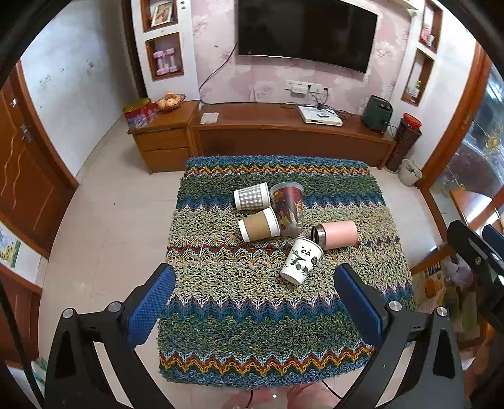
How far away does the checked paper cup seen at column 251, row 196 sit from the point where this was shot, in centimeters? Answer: 47.0 cm from the camera.
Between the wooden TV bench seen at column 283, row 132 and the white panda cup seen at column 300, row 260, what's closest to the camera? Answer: The white panda cup, I think.
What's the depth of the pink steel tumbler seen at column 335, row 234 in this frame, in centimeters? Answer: Approximately 40.9 cm.
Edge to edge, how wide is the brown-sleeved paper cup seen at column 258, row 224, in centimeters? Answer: About 8.0 cm.
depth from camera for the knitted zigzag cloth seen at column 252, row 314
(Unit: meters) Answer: Approximately 0.366 m.
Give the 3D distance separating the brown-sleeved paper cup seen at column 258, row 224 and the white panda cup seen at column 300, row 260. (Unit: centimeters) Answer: Around 11.9 cm, point to point.
